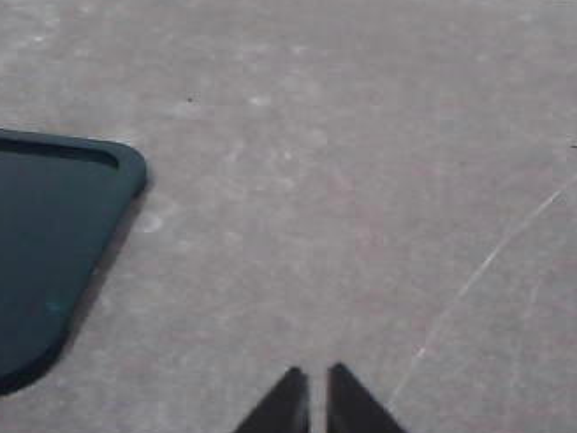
Which is nearest the camera out of the point at 567,32 and the point at 562,240?

point at 562,240

Depth estimate for the point at 555,275, please. In centimeters, please. Roughly is fine. Number only.

35

Please verify whether the lens is less than 20 cm from the point at 317,308.

no

How far away does the point at 18,233 sit from the point where this was shot, in centimeters? Roughly is fine. Number only.

34

camera to the point at 32,280 distance pls
In centimeters, please. Roughly is fine. Number only.

31

The point at 544,372 and the point at 18,233: distance, in centimeters? Roughly is fine. Number only.

22

How far is the point at 544,372 from me, looking through this camera, in centimeters? Roughly is fine. Number only.

30

Can you estimate how far the point at 562,240 is from the point at 317,308, in centimeters? Roughly is fine. Number only.

13

